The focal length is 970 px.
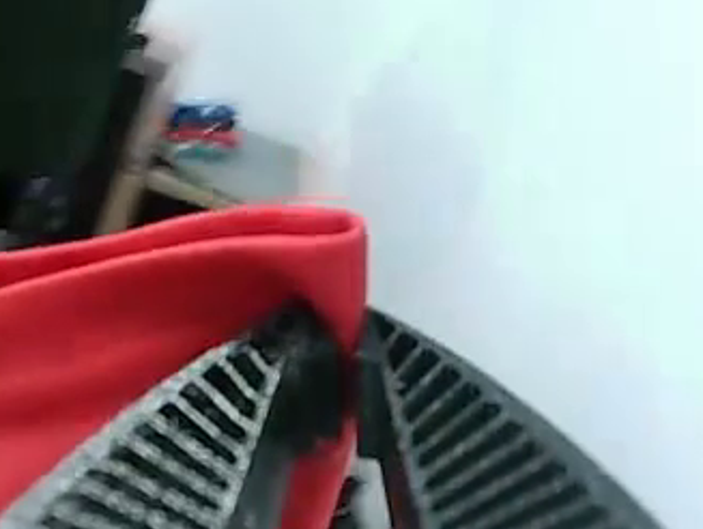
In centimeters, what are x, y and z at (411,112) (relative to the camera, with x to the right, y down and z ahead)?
(8.0, -20.1, 128.3)

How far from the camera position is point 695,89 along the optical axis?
2.664 feet

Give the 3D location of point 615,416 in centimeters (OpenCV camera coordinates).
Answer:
(21.5, 12.3, 80.4)

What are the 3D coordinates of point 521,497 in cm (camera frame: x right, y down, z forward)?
(1.6, 2.2, 9.5)

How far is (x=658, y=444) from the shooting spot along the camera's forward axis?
29.63 inches

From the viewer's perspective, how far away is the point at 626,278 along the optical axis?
829 millimetres

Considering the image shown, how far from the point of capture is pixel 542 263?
945 mm

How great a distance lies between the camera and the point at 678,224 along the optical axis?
789 mm

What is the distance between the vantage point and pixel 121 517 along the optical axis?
93 mm

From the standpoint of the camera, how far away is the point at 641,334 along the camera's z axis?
0.80 metres

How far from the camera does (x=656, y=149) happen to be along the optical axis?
0.83 m

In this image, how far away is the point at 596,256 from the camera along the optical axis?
872 millimetres

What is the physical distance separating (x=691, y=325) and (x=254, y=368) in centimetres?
68.7

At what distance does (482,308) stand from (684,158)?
292 millimetres
